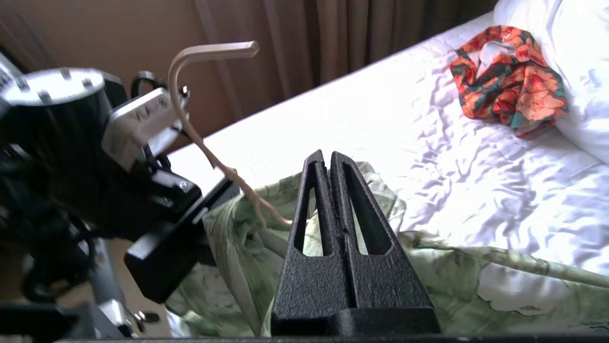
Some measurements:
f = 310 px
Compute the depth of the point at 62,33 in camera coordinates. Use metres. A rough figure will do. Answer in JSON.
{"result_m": 1.23}

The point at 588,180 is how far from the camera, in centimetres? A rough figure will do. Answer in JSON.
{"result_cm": 71}

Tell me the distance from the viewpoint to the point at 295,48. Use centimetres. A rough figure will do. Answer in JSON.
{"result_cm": 184}

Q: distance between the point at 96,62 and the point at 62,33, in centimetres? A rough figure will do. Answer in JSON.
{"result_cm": 16}

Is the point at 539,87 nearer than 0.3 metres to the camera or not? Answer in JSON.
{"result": false}

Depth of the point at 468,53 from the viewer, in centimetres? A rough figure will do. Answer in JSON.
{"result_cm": 102}

